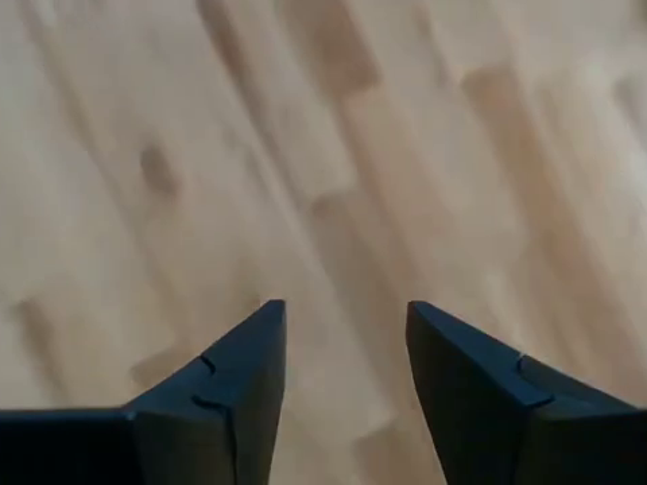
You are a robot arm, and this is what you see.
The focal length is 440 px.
At what distance from the camera does the surface at [472, 123] appear in centimeters? Just the number. 28.1
Estimate the camera's range to the surface at [138, 210]. Report lengths in centimeters. Just the number. 26.1
How far is it from the surface at [185, 167] over to the surface at [642, 186] in centimeters? Just the number. 29.3
